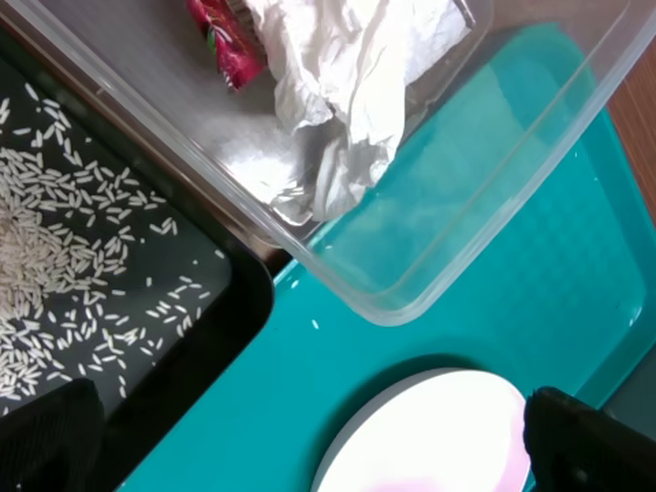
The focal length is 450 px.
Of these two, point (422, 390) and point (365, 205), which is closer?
point (365, 205)

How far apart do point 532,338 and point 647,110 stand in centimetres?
19.6

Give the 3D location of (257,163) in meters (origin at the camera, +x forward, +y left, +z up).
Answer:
(0.228, 0.036, 0.043)

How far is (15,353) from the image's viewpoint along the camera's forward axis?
0.661 ft

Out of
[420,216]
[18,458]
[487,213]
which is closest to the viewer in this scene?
[18,458]

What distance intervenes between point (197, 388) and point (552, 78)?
284 mm

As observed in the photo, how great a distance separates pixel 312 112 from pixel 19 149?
0.13 m

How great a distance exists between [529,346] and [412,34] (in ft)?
0.82

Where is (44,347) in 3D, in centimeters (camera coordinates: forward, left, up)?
(20.6, 13.6, -4.9)

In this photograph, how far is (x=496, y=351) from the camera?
0.34 metres

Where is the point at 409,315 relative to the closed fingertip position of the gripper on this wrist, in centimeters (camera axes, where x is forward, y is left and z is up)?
(6.1, -3.2, 1.0)

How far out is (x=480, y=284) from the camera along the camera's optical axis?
312 mm

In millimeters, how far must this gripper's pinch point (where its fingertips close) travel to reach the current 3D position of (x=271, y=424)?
189

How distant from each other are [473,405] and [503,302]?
7.7 cm

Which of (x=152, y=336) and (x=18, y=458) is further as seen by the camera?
(x=152, y=336)

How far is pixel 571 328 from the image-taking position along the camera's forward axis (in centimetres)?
36.4

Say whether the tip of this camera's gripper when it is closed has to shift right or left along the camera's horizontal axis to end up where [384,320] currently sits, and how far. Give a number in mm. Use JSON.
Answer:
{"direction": "right", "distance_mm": 23}

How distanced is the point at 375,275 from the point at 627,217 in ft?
0.76

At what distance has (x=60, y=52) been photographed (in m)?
0.18

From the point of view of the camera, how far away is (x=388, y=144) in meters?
0.20

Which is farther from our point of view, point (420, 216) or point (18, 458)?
point (420, 216)

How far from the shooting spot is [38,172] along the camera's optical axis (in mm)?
189

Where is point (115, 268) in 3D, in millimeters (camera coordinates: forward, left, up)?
(211, 103, -11)

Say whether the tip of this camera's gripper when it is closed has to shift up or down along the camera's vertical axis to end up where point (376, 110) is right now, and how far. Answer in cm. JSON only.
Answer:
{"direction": "up", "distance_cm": 9.2}

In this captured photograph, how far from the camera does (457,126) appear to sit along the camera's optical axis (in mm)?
264

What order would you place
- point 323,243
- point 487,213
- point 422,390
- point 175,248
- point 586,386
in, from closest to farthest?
point 487,213
point 175,248
point 323,243
point 422,390
point 586,386

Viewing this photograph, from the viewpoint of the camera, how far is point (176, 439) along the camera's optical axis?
0.800ft
